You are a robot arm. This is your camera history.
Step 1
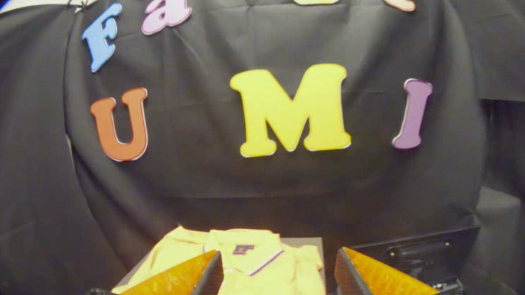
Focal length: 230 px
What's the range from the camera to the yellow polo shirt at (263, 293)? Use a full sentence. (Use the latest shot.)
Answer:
The estimated depth of the yellow polo shirt at (263, 293) from the camera is 262 millimeters.
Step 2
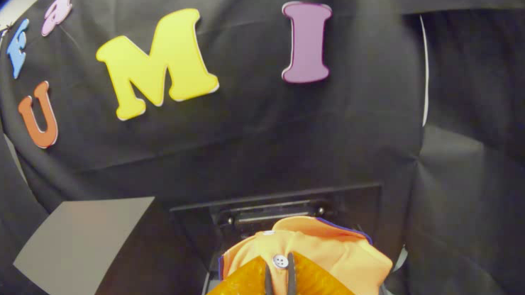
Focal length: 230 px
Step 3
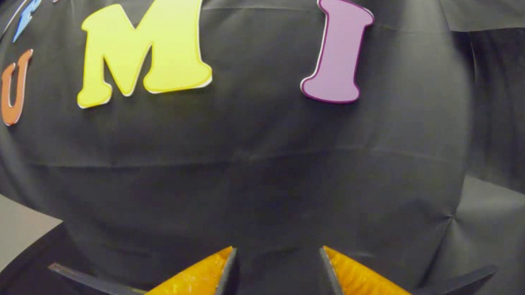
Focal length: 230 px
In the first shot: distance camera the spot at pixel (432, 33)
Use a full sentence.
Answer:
From the lens, the spot at pixel (432, 33) is about 559 millimeters away.
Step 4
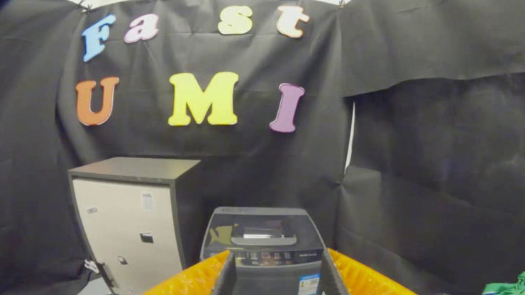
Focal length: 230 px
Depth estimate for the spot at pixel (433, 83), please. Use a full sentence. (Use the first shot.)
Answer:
The spot at pixel (433, 83) sits 628 millimeters from the camera.
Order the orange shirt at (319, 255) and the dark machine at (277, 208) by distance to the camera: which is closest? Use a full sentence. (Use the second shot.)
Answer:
Of the orange shirt at (319, 255) and the dark machine at (277, 208), the one in front from the camera's view is the orange shirt.
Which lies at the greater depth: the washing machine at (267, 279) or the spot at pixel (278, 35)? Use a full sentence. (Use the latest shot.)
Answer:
In terms of distance to the camera, between the washing machine at (267, 279) and the spot at pixel (278, 35) the larger belongs to the spot at pixel (278, 35).
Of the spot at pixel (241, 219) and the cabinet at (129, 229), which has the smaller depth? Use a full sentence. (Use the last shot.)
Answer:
In the depth comparison of the spot at pixel (241, 219) and the cabinet at (129, 229), the closer one is the cabinet at (129, 229).
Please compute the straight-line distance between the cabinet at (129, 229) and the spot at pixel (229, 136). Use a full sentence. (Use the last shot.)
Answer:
The straight-line distance between the cabinet at (129, 229) and the spot at pixel (229, 136) is 740 millimeters.
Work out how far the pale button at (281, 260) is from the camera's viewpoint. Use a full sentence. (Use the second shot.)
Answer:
The pale button at (281, 260) sits 121 millimeters from the camera.
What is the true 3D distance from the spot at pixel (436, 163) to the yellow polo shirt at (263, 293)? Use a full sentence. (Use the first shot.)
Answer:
The distance separating the spot at pixel (436, 163) and the yellow polo shirt at (263, 293) is roughly 821 millimeters.
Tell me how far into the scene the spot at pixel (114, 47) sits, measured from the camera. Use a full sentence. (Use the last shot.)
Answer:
The spot at pixel (114, 47) has a depth from the camera of 996 millimeters.
